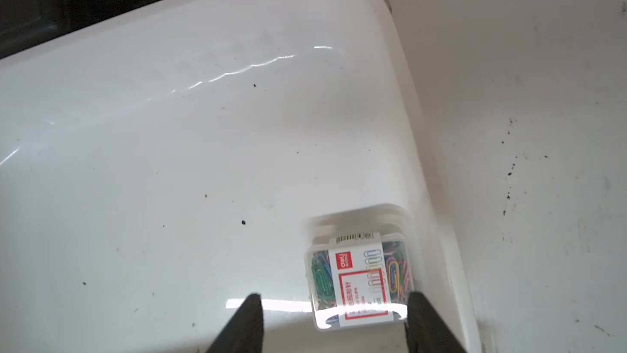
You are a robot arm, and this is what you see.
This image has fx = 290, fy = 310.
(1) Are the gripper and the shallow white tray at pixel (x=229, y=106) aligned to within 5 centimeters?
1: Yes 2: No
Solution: 2
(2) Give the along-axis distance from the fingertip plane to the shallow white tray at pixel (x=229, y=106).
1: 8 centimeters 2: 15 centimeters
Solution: 2
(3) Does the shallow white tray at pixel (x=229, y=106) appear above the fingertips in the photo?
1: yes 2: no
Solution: 1
